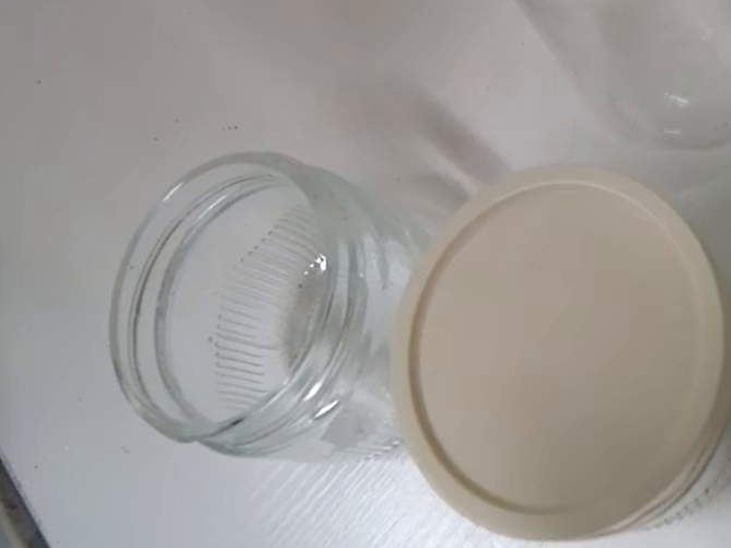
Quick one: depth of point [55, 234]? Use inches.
14.6 inches
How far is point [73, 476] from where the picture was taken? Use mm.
330 millimeters
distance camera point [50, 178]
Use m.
0.383 meters
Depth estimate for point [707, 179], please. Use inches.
8.6 inches
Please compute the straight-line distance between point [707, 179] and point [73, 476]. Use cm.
25.9 centimeters
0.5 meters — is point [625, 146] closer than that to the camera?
Yes
